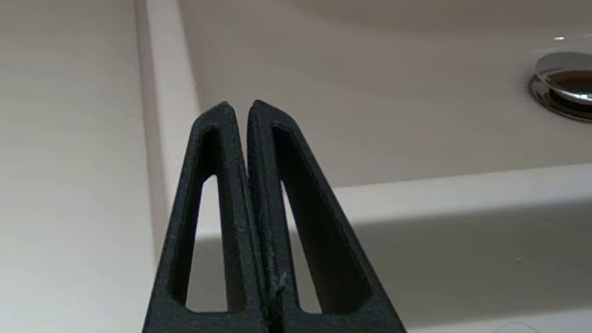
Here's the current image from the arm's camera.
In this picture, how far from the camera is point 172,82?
About 8.4 inches
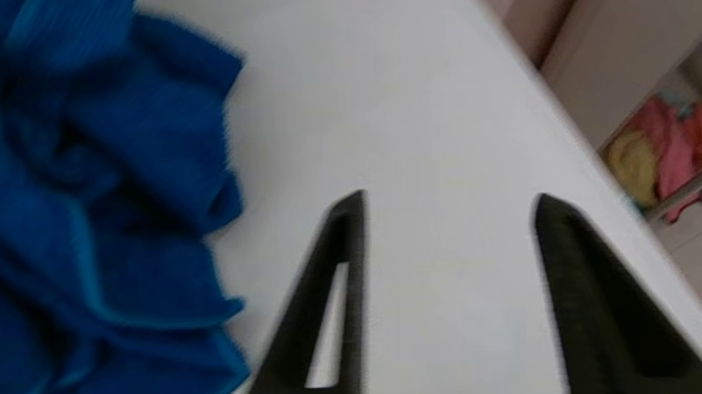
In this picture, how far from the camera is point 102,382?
About 9.0 inches
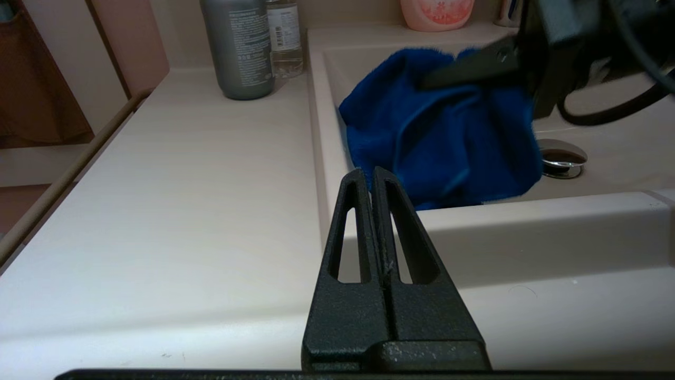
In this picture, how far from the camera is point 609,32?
About 7.6 inches
